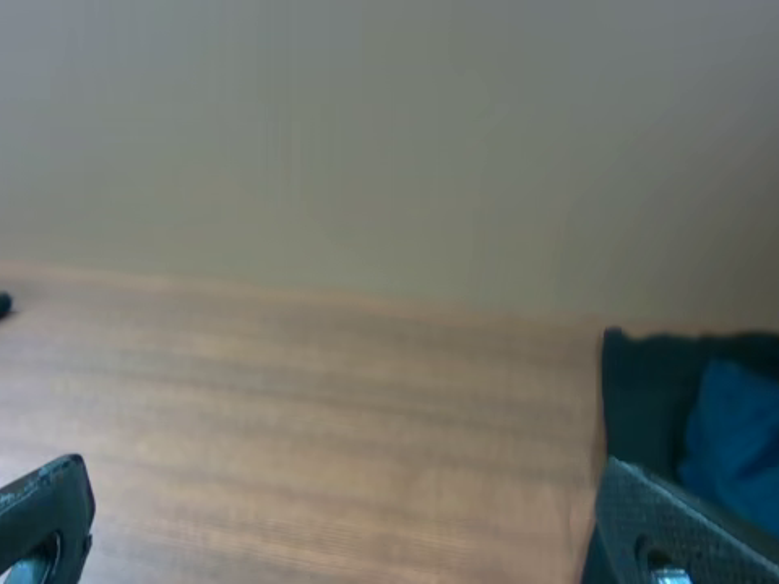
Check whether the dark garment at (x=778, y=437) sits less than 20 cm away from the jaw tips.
nope
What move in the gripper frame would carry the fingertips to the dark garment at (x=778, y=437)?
28.9 cm right, then 17.0 cm down, then 21.5 cm forward
